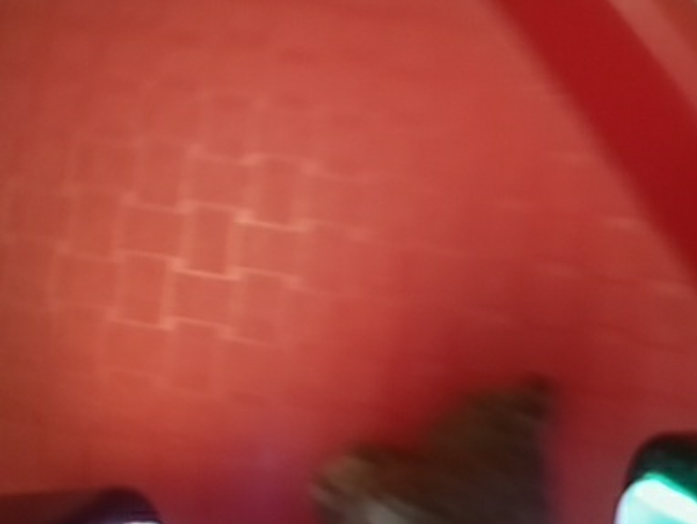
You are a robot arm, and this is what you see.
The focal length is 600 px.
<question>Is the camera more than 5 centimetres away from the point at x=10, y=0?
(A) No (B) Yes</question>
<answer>B</answer>
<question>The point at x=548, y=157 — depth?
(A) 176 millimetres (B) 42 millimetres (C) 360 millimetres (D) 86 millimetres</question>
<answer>D</answer>
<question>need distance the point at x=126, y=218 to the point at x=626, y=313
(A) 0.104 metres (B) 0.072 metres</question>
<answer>B</answer>
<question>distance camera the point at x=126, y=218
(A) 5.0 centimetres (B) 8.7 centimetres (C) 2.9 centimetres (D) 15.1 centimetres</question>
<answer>B</answer>
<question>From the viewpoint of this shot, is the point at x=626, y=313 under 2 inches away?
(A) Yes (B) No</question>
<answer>B</answer>
